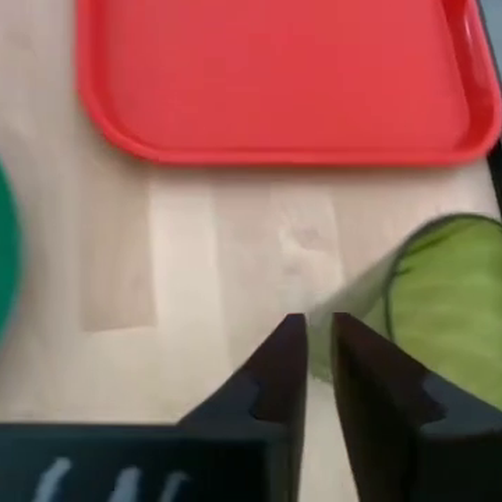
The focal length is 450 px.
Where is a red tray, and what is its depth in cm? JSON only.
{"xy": [336, 82], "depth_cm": 37.9}
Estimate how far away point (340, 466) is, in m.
0.301
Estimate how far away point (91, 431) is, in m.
0.034
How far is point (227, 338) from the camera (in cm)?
30.5
